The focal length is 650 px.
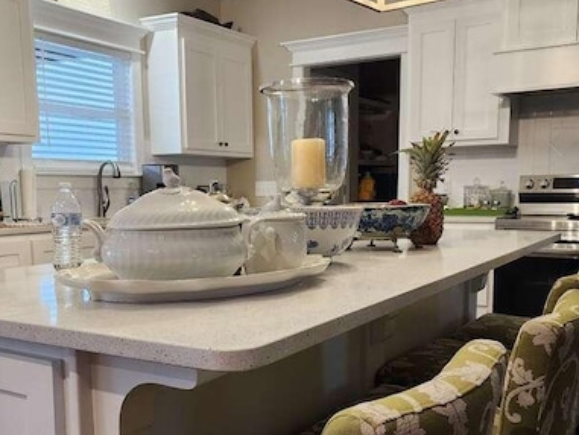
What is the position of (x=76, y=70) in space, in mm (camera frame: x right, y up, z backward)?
(-1417, 969, -4386)

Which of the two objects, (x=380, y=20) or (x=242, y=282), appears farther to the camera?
(x=380, y=20)

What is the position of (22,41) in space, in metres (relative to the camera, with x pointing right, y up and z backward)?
(-1.45, 0.95, -3.58)

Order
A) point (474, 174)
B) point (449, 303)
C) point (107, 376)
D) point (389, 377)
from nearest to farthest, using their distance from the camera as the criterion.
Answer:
point (107, 376) → point (389, 377) → point (449, 303) → point (474, 174)

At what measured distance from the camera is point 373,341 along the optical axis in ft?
5.96

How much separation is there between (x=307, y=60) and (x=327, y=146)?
349 cm

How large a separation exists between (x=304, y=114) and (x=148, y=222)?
0.89 meters

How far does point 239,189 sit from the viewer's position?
5544 millimetres

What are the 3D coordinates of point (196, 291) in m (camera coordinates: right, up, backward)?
(-0.15, -0.12, -1.03)

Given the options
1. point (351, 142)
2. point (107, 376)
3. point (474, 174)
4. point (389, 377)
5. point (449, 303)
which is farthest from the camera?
point (351, 142)

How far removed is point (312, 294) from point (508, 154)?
3.67m

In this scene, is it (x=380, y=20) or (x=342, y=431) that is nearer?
(x=342, y=431)

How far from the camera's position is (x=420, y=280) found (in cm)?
126

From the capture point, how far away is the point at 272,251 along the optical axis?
1214 mm

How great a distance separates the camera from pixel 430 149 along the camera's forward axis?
79.0 inches

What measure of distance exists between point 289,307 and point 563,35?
340cm

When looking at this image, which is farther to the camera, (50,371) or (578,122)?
(578,122)

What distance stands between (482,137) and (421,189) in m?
2.36

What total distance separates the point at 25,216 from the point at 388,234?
2.68 m

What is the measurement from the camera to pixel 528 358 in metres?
1.00

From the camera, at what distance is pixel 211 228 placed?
105cm

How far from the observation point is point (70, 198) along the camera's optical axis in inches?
66.2

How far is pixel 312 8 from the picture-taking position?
5202 mm
